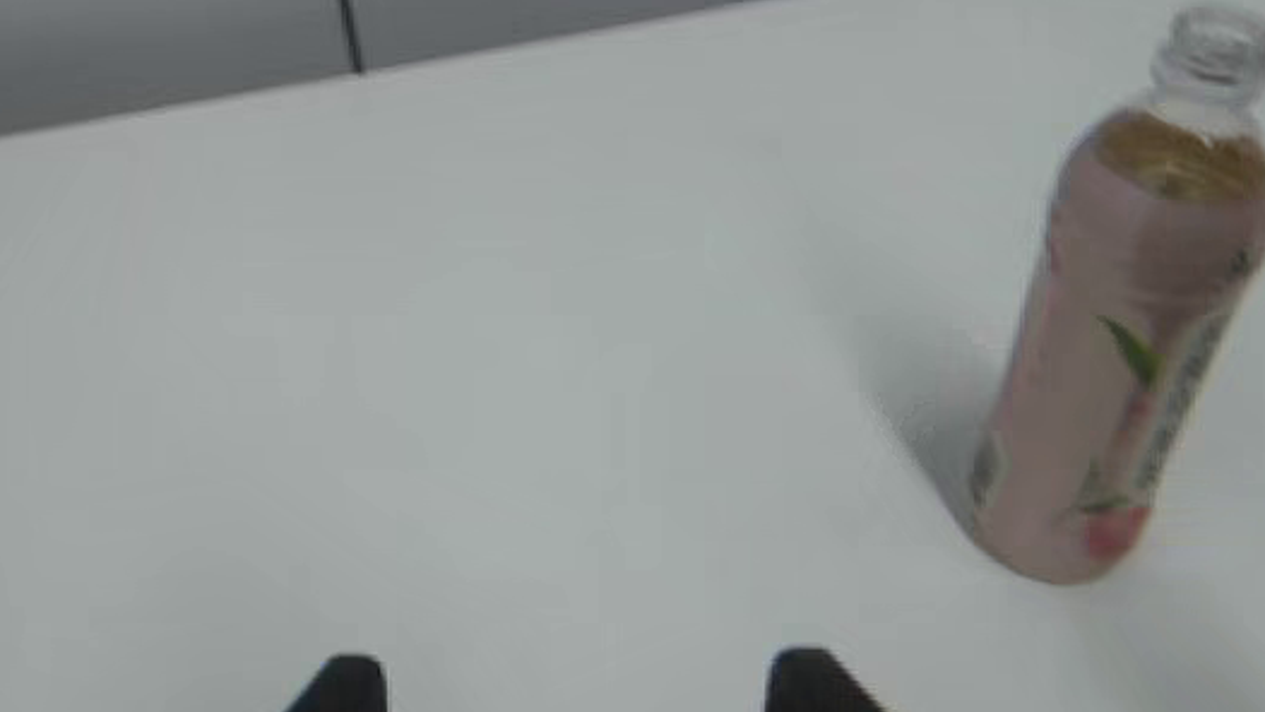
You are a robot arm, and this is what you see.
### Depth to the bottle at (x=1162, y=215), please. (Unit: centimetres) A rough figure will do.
33 centimetres, roughly.

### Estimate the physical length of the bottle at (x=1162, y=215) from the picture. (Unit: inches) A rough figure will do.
About 8 inches.

